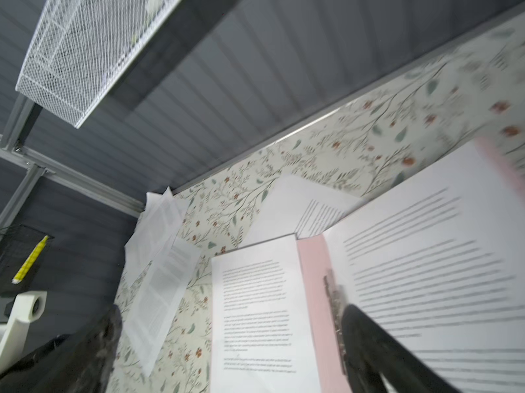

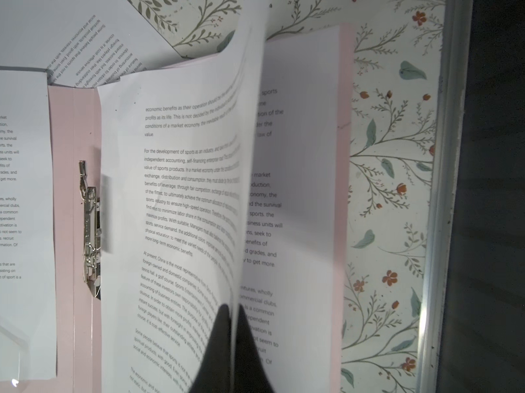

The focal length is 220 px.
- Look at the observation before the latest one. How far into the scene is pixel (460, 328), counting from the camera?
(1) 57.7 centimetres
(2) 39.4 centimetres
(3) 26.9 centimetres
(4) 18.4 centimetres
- 3
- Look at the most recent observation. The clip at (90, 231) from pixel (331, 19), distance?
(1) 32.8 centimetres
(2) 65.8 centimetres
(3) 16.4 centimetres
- 1
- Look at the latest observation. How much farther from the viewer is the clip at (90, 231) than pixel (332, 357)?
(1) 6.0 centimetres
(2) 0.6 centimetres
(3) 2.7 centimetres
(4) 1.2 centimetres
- 1
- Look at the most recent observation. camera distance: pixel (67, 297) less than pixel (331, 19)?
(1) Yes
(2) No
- 1
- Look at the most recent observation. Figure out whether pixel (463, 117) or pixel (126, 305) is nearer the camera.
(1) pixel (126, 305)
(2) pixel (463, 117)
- 1
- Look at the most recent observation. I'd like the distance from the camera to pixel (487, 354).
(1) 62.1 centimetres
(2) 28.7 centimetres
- 2
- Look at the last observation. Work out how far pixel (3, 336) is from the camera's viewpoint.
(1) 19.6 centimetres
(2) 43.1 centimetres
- 1
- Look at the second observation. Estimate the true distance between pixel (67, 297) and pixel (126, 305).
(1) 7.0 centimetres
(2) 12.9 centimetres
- 1
